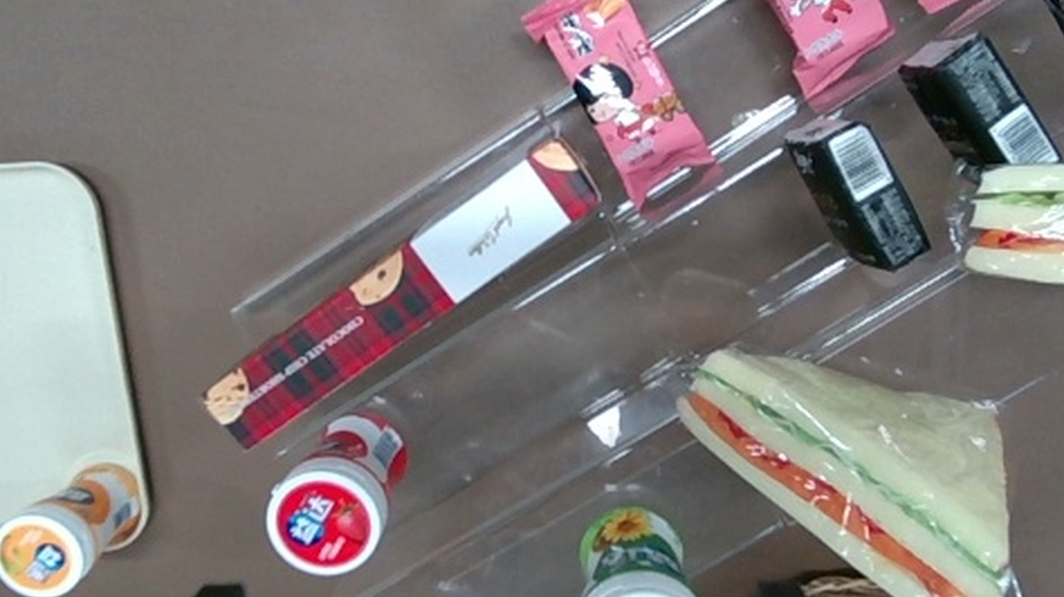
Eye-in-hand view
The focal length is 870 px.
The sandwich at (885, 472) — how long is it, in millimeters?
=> 133 millimeters
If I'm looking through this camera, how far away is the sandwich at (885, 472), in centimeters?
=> 34.4 centimeters
